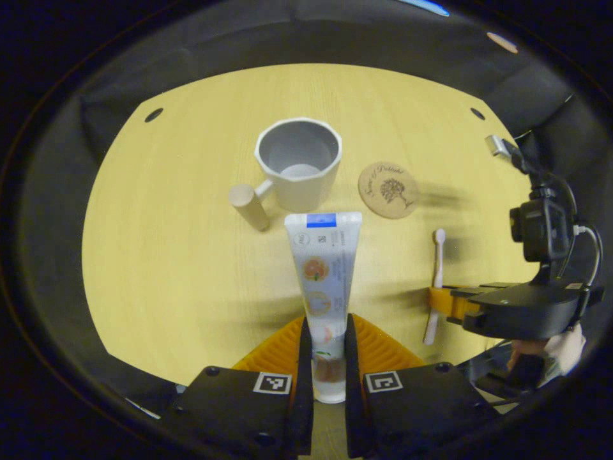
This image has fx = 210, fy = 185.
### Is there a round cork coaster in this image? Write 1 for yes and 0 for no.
1

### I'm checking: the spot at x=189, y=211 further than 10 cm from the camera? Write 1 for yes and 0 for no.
1

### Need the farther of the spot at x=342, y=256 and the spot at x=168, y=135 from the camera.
spot at x=168, y=135

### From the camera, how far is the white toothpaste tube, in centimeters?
10.6

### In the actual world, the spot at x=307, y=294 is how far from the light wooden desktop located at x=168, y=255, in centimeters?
25.5

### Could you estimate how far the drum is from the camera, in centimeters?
no drum visible

